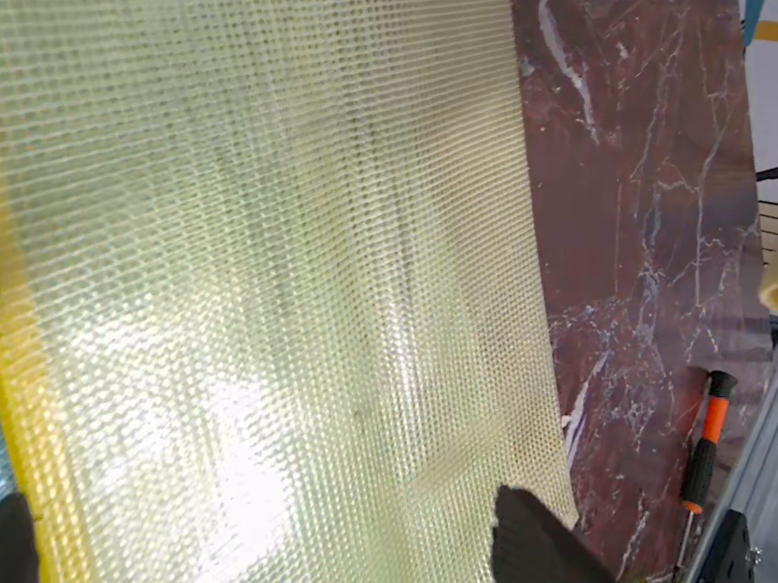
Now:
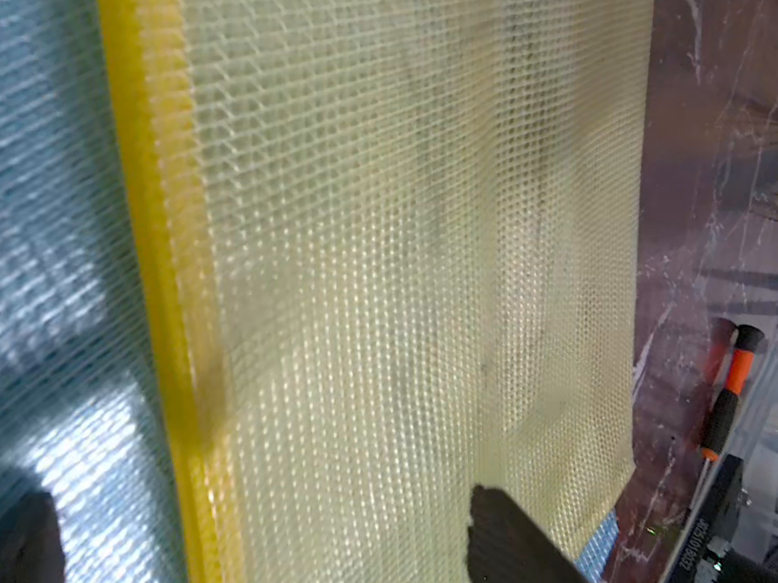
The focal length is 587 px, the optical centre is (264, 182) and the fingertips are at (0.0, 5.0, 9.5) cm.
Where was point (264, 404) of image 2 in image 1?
[101, 447]
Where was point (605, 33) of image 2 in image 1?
[462, 114]
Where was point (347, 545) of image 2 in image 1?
[208, 578]
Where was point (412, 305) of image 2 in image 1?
[261, 360]
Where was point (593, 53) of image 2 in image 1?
[449, 132]
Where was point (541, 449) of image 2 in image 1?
[452, 495]
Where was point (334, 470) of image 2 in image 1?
[187, 507]
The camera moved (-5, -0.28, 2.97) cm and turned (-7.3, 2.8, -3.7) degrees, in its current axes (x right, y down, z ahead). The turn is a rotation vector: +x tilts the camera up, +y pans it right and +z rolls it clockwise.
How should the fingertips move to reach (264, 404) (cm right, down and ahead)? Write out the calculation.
Match in image 1: (101, 447)
Lens distortion: small
With the camera's turn undone = (101, 447) rotated by (7.3, -2.8, 3.7) degrees = (64, 353)
Parallax in x = 64 - 264 = -200 px
Pixels from centre = 64 - 264 = -200 px
Depth = (focal length · move right - pixels from centre · move ahead) / parallax = (587 · (-5) - (-200) · 2.97) / (-200) = (-2935 - (-594)) / (-200) = -2341 / (-200) = 11.7 cm
Right of the camera ≈ 0.0 cm
Down from the camera ≈ 4.2 cm
From the fingertips = (right, down, depth) - fingertips = (0.0, 4.2, 11.7) - (0.0, 5.0, 9.5) = (0.0, -0.8, 2.2) cm
Would the fingertips close on that exact spot? no
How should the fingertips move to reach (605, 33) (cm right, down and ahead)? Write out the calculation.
Match in image 1: (462, 114)
Lens distortion: small
With the camera's turn undone = (462, 114) rotated by (7.3, -2.8, 3.7) degrees = (441, 51)
Parallax in x = 441 - 605 = -164 px
Pixels from centre = 441 - 264 = 177 px
Depth = (focal length · move right - pixels from centre · move ahead) / parallax = (587 · (-5) - 177 · 2.97) / (-164) = (-2935 - 525.69) / (-164) = -3460.69 / (-164) = 21.1 cm
Right of the camera ≈ 12.2 cm
Down from the camera ≈ -5.1 cm
From the fingertips = (right, down, depth) - fingertips = (12.2, -5.1, 21.1) - (0.0, 5.0, 9.5) = (12.2, -10.1, 11.6) cm
Would the fingertips close on that exact spot? no
